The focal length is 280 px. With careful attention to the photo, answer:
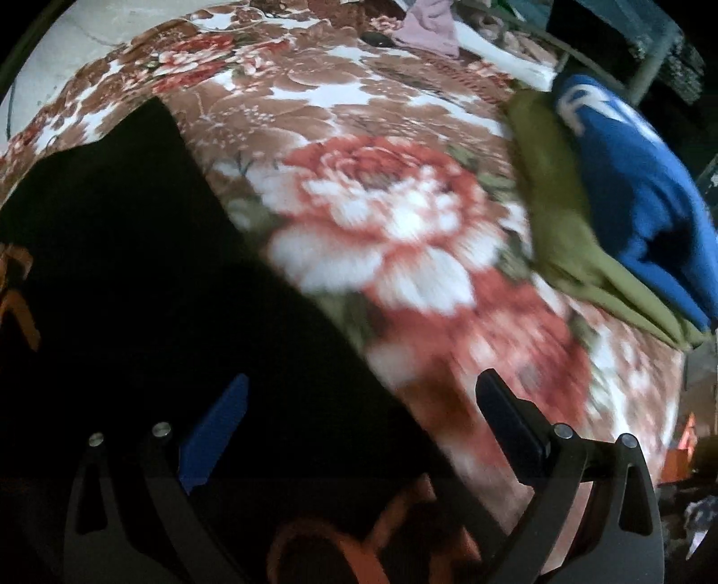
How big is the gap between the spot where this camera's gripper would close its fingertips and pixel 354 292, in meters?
0.04

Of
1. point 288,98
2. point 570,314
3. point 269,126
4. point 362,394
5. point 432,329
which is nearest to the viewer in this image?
point 362,394

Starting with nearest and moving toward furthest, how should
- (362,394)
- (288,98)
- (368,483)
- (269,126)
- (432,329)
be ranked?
(368,483), (362,394), (432,329), (269,126), (288,98)

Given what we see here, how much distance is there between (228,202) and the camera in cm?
16.4

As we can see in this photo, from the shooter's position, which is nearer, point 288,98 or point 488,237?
point 488,237

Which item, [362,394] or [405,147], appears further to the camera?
[405,147]

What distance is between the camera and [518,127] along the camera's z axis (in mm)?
257

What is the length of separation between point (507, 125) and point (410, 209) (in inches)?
11.68

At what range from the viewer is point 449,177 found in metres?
0.21

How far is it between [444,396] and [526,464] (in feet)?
0.22

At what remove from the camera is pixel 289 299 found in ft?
0.46

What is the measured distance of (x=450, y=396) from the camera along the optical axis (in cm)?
12.8

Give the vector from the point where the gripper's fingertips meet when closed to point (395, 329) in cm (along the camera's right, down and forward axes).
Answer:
(1.6, -1.7, 1.1)

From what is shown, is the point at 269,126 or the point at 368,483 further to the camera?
the point at 269,126

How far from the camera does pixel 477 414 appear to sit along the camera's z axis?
0.12 metres

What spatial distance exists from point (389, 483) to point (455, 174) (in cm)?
22.6

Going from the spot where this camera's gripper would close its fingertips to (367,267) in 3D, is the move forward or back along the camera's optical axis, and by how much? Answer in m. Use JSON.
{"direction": "forward", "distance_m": 0.026}

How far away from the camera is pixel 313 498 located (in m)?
0.09

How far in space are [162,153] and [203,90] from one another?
0.493 ft

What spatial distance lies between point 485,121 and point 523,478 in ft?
1.33

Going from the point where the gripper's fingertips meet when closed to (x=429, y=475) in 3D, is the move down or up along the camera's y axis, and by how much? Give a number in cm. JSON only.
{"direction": "down", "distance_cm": 4.7}

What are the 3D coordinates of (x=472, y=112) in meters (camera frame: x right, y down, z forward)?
(0.158, -0.266, 0.313)

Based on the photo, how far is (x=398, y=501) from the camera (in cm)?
9.4

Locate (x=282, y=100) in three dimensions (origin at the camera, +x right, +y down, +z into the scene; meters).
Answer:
(-0.092, -0.220, 0.244)

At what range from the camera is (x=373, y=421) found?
115 millimetres

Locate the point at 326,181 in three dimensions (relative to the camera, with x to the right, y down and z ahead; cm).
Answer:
(-2.7, -8.2, 18.5)

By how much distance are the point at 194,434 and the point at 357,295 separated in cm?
10.6
